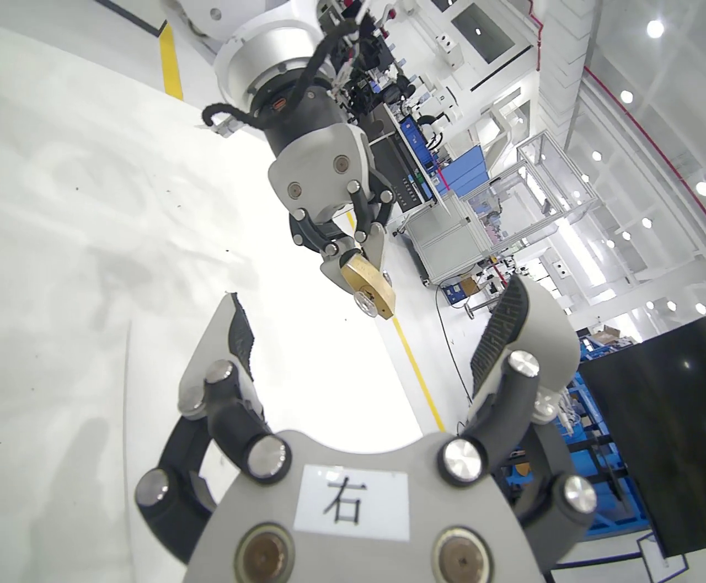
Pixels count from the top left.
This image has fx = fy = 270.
Could you tell me how far apart the padlock at 372,284 and the point at 410,83 really are in feet? Roughly is fine. Digits only. 16
